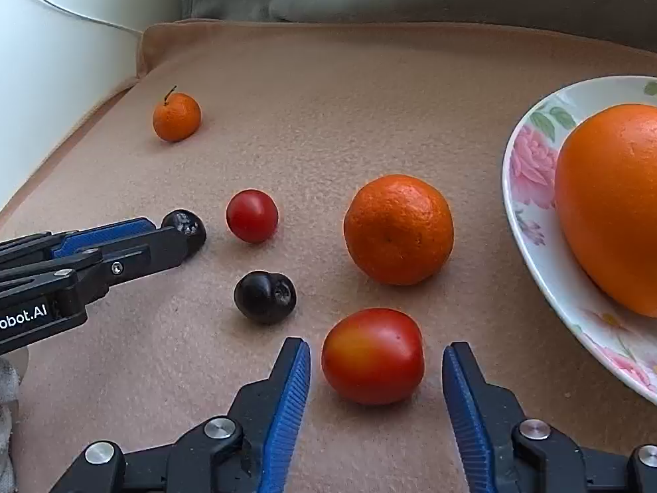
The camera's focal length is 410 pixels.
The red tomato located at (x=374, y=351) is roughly 31 mm across.
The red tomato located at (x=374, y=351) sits 118 mm from the camera.
